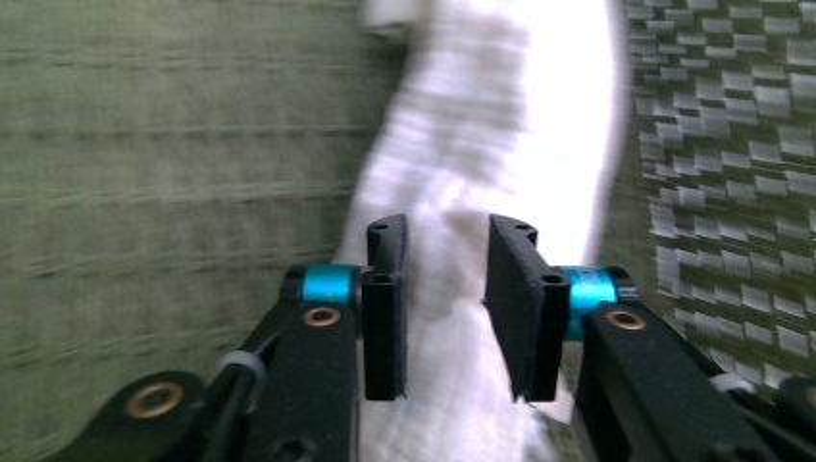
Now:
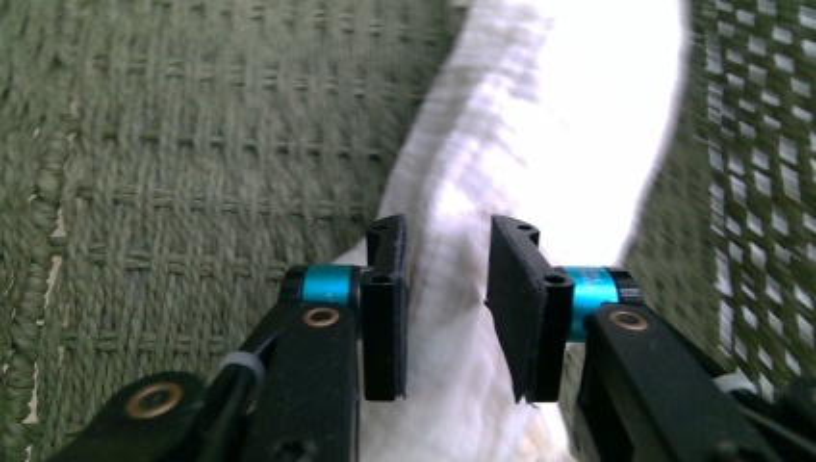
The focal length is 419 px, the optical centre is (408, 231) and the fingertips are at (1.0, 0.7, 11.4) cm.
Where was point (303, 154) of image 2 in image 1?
[215, 138]
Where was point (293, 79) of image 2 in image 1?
[194, 59]
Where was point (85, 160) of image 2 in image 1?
out of view
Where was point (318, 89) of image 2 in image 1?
[223, 67]
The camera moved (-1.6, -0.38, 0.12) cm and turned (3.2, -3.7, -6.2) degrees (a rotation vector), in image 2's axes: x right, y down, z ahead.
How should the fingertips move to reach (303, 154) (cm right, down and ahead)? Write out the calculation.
Same point in image 1: (215, 138)
Lens distortion: small
Corrected for the turn = (215, 138) rotated by (-3.2, 3.7, 6.2) degrees = (258, 146)
Disparity in x = 258 − 303 = -45 px
Pixels from centre = 258 − 408 = -150 px
Depth = (focal length × move right − pixels from centre × move ahead) ÷ disparity = (419 × (-1.6) − (-150) × 0.12) ÷ (-45) = (-670.4 − (-18)) ÷ (-45) = -652.4 ÷ (-45) = 14.5 cm
Right of the camera = (x − centre x) × depth ÷ focal length = (303 − 408) × 14.5 ÷ 419 = -3.6 cm
Down from the camera = (y − centre y) × depth ÷ focal length = (154 − 231) × 14.5 ÷ 419 = -2.7 cm
Offset = (right, down, depth) − fingertips = (-3.6, -2.7, 14.5) − (1.0, 0.7, 11.4) = (-4.6, -3.4, 3.1) cm
Would closing now pinch that exact spot? no
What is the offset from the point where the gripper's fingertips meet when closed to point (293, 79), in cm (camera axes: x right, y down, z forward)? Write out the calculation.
Same point in image 1: (194, 59)
Lens distortion: small
Corrected for the turn = (194, 59) rotated by (-3.2, 3.7, 6.2) degrees = (249, 71)
Disparity in x = 249 − 293 = -44 px
Pixels from centre = 249 − 408 = -159 px
Depth = (focal length × move right − pixels from centre × move ahead) ÷ disparity = (419 × (-1.6) − (-159) × 0.12) ÷ (-44) = (-670.4 − (-19.08)) ÷ (-44) = -651.32 ÷ (-44) = 14.8 cm
Right of the camera = (x − centre x) × depth ÷ focal length = (293 − 408) × 14.8 ÷ 419 = -4.1 cm
Down from the camera = (y − centre y) × depth ÷ focal length = (79 − 231) × 14.8 ÷ 419 = -5.4 cm
Offset = (right, down, depth) − fingertips = (-4.1, -5.4, 14.8) − (1.0, 0.7, 11.4) = (-5.1, -6.1, 3.4) cm
Would closing now pinch that exact spot? no
